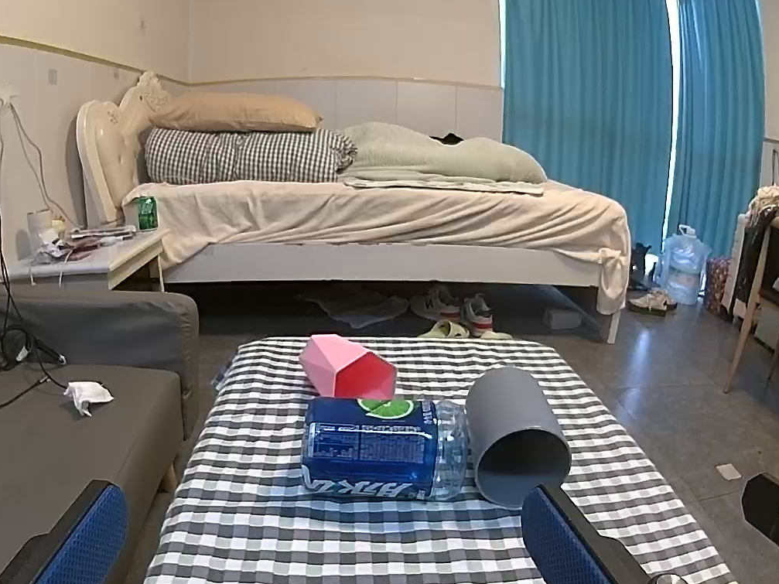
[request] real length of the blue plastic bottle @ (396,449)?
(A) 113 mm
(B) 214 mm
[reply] (A)
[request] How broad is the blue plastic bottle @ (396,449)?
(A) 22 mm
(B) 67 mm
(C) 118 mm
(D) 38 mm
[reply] (B)
